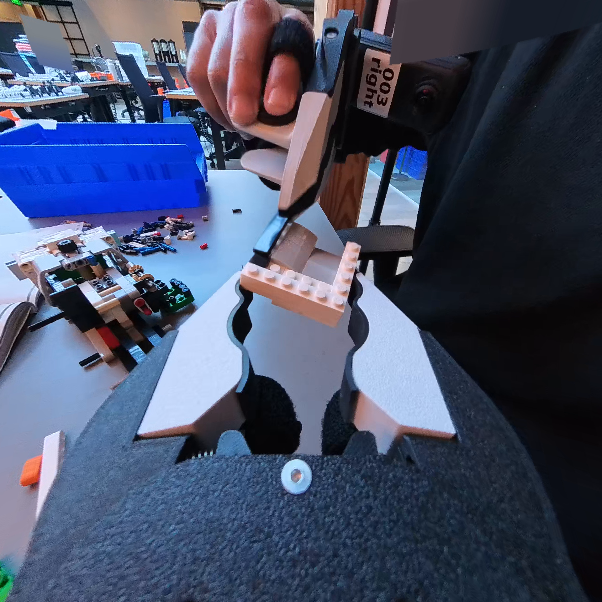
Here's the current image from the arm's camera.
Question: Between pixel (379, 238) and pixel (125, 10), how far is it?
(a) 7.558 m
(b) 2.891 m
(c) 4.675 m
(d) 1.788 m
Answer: (a)

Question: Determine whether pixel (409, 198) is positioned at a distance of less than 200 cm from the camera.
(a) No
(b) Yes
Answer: (a)

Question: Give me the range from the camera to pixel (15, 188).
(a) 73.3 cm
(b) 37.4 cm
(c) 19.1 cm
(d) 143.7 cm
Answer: (b)

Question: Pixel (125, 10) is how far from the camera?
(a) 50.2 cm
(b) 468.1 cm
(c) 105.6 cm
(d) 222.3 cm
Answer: (b)

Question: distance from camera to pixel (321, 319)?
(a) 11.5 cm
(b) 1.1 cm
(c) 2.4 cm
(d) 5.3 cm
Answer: (a)

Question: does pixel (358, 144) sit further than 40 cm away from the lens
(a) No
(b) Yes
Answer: (a)

